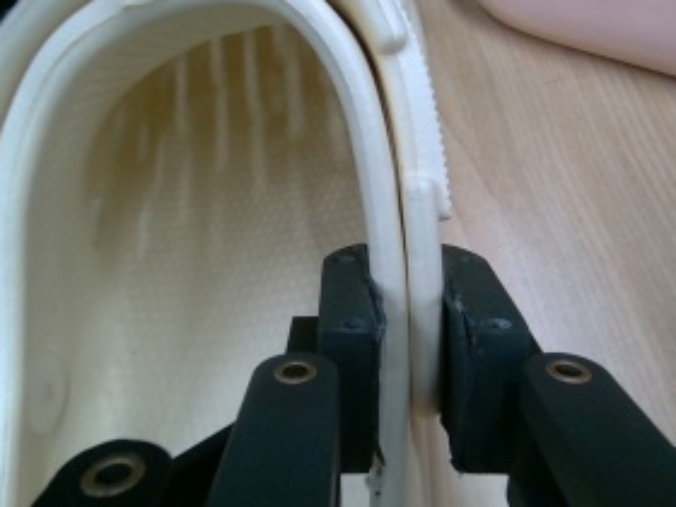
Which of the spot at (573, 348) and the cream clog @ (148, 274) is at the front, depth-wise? The spot at (573, 348)
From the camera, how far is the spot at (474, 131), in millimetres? 185 mm
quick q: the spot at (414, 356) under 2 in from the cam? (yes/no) No
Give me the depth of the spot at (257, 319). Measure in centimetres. 16.4 cm
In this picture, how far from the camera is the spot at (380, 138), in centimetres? 7.5 cm
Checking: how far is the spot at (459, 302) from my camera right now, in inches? 3.1 in
